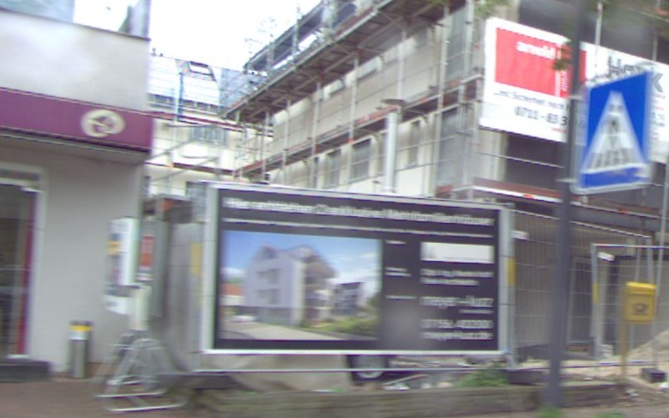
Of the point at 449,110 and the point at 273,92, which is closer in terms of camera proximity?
the point at 449,110

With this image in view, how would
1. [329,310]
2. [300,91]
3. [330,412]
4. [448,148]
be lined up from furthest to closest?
[300,91]
[448,148]
[329,310]
[330,412]

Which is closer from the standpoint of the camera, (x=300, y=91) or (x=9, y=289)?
(x=9, y=289)

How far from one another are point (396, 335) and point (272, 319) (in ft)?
4.36

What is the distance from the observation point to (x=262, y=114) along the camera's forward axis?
1346 inches

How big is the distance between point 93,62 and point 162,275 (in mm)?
2795

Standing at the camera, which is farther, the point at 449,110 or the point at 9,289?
the point at 449,110

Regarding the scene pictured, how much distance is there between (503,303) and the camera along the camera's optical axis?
933cm

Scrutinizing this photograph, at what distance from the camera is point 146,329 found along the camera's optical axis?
1017 cm

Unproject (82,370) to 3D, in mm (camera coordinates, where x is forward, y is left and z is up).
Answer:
(11312, 3103, -1976)

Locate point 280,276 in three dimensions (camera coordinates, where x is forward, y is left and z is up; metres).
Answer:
(8.89, 0.53, -0.68)

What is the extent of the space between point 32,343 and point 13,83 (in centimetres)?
317

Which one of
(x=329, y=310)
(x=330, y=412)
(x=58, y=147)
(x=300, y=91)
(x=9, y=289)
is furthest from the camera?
(x=300, y=91)

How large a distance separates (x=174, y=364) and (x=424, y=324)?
2.85m

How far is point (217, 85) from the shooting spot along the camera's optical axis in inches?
1349

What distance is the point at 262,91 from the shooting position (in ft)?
99.0

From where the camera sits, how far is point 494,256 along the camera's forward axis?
945 cm

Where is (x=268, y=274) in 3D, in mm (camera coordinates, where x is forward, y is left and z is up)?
(8914, 654, -645)

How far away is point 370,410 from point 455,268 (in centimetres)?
191

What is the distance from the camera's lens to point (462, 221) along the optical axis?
9.45 metres

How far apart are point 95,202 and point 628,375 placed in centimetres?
723

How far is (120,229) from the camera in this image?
32.0 feet

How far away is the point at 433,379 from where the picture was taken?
8.90 meters
